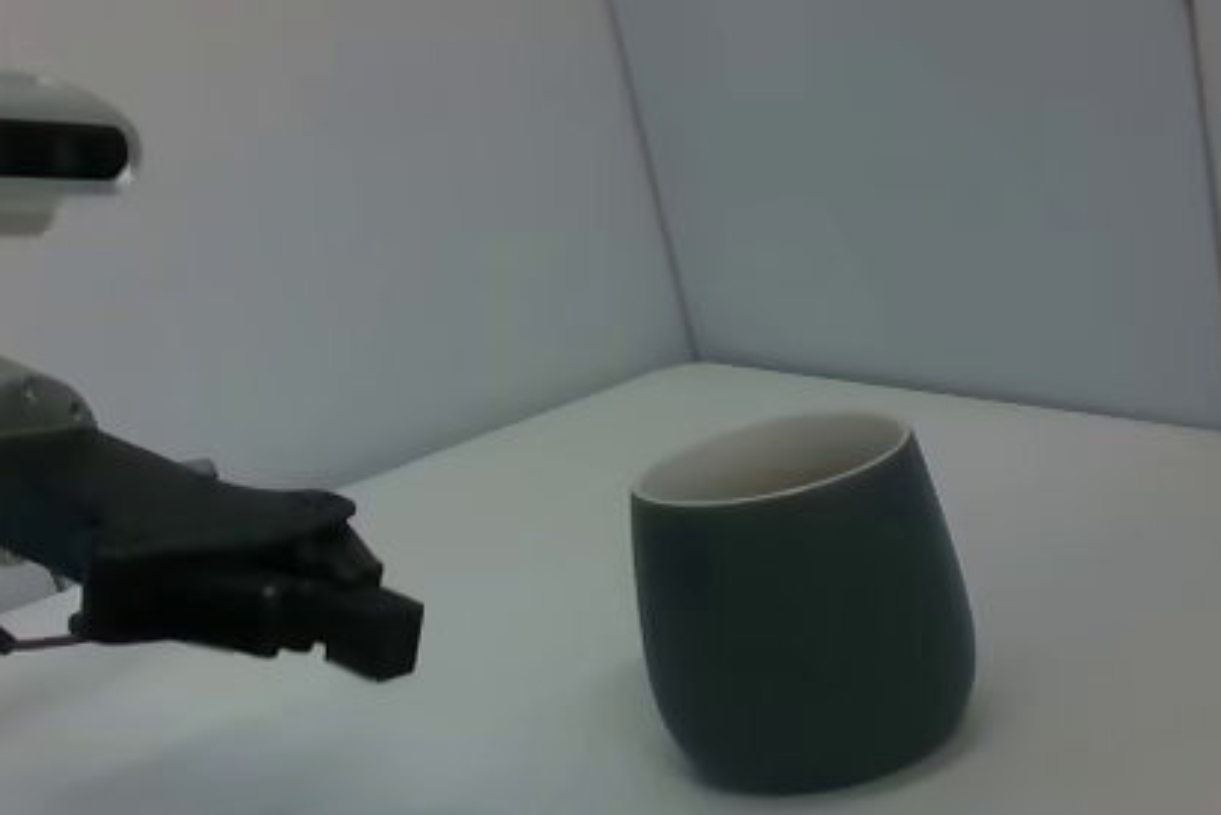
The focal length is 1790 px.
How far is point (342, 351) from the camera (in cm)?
92.8
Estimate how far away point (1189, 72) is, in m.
0.635
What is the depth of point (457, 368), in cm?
95.8
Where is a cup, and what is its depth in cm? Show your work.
Location: (804, 611)
Edges: (643, 636), (960, 573)
Size in the image = sqrt((960 - 643)**2 + (636 - 573)**2) = 323 px
True size ~ 9.0 cm
Depth = focal length * true size / size in the image = 1790 * 9.0 / 323 = 49.9 cm
